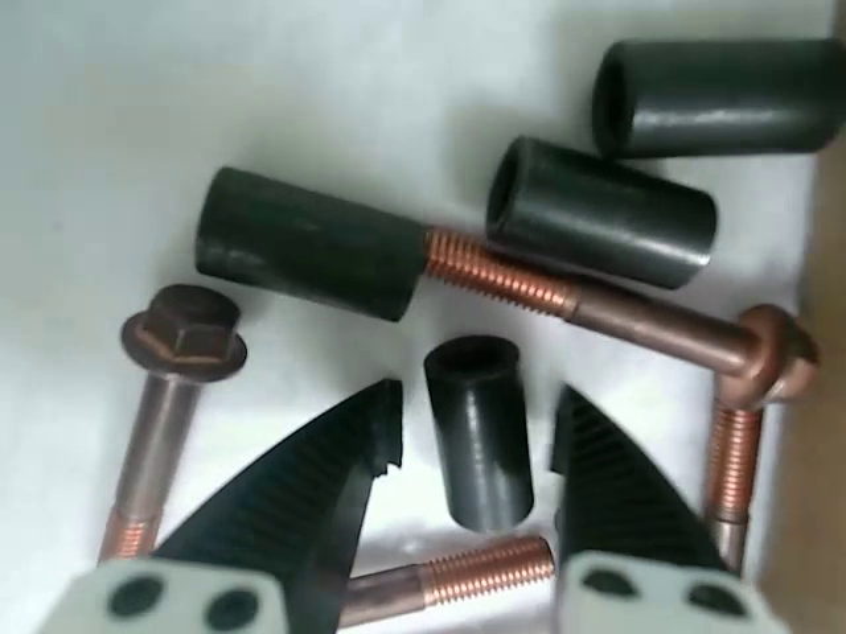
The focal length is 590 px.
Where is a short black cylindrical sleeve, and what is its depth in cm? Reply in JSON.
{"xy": [479, 456], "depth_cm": 10.5}
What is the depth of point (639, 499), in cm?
9.3
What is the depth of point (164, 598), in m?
0.072
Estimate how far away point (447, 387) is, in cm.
10.3
